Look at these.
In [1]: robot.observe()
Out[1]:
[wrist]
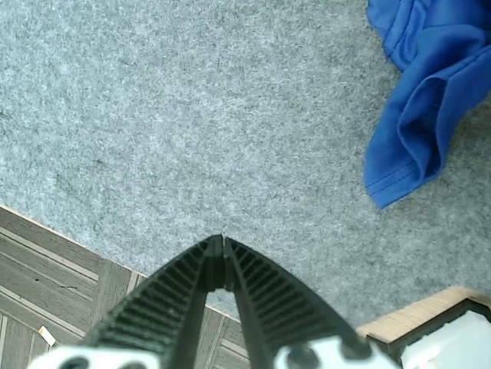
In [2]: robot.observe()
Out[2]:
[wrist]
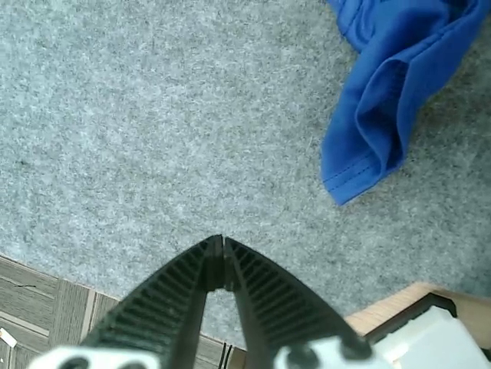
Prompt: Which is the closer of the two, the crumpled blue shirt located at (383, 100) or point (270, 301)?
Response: Point (270, 301).

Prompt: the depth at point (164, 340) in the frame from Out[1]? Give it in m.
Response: 0.083 m.

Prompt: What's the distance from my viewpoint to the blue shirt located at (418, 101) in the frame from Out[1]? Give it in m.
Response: 0.179 m.

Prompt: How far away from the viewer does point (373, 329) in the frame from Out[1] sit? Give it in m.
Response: 0.239 m.

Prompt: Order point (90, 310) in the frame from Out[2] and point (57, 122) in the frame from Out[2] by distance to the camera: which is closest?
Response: Point (57, 122) in the frame from Out[2].

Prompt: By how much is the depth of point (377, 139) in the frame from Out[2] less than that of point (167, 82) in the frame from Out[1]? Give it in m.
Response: 0.082 m.

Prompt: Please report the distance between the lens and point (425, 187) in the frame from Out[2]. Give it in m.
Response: 0.193 m.

